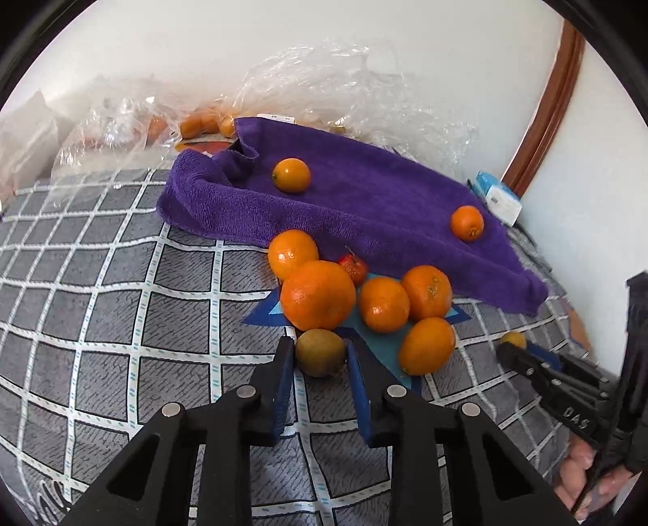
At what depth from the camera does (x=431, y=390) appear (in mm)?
131

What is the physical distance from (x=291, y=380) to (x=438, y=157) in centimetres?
46.3

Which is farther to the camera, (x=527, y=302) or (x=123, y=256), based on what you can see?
(x=527, y=302)

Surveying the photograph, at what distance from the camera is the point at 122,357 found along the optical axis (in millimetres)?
90

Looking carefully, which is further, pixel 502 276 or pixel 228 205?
pixel 502 276

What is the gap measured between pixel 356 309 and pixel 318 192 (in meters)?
0.130

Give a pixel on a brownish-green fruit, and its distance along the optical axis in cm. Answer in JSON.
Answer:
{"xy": [320, 351], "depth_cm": 11.0}

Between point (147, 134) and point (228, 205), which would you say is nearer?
point (228, 205)

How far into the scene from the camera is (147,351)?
99 mm

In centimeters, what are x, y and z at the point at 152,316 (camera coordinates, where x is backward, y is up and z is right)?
(-11.1, -1.9, -9.0)

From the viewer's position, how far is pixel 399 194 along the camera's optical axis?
0.939 ft

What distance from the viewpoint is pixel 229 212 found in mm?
151

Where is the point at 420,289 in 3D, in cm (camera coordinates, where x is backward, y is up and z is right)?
(-15.1, -0.5, 6.4)

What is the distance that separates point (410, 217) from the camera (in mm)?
253

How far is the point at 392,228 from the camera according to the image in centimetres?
16.4

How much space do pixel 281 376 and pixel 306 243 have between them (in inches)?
3.23

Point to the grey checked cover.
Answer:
(101, 304)

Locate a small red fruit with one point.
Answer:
(353, 266)

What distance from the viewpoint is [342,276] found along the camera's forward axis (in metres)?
0.128

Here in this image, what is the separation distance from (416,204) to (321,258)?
18.5 cm
